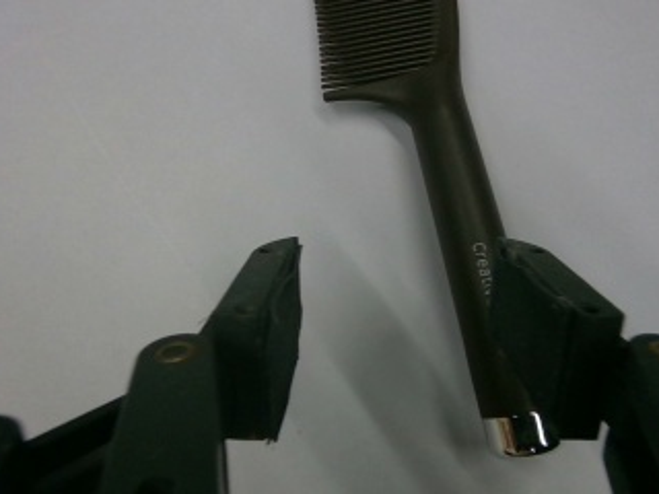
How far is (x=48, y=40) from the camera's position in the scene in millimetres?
165

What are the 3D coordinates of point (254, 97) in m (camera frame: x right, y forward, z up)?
(-0.025, 0.155, 0.051)

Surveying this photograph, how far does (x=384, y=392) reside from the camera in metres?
0.13

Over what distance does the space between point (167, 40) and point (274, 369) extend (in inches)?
5.45

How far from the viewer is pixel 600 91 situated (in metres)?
0.15

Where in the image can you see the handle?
(464,206)

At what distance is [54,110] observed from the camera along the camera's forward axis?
0.16 meters

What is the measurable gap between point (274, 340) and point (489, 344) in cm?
5.0

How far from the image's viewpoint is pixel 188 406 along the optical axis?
57 millimetres

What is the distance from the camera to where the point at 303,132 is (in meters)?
0.15

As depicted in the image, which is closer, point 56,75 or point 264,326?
point 264,326

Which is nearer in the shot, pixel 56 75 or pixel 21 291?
pixel 21 291

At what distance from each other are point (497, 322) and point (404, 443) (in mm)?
52

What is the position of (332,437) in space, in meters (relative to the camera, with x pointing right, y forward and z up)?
(0.001, 0.124, -0.053)

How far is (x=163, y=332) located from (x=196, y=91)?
0.269ft

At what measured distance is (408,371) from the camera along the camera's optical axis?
5.05 inches

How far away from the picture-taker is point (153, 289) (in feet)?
0.46

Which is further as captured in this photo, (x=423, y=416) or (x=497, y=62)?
(x=497, y=62)
